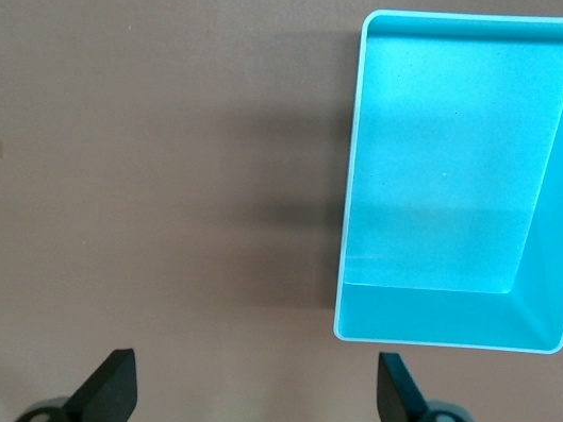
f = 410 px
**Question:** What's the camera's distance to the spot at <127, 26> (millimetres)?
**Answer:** About 438 millimetres from the camera.

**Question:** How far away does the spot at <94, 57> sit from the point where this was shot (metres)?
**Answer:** That's 0.45 metres.

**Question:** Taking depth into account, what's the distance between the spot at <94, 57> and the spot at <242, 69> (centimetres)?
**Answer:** Around 16 centimetres.

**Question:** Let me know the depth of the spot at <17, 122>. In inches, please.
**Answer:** I'd say 19 inches.

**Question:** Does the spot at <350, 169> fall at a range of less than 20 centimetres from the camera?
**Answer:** No.

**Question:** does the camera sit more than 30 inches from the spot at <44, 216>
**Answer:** No.

